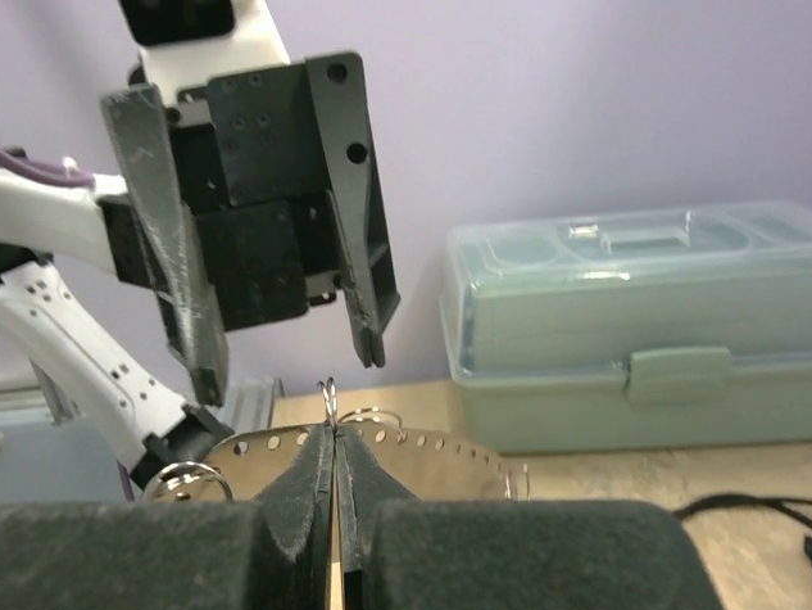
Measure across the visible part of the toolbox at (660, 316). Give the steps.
Real span ≈ 26.6 cm
Edges: (654, 210), (668, 446)
Span in the image = √((668 − 654)² + (446 − 210)²) = 236 px
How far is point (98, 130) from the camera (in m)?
0.668
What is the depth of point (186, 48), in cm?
22.3
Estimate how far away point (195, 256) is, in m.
0.184
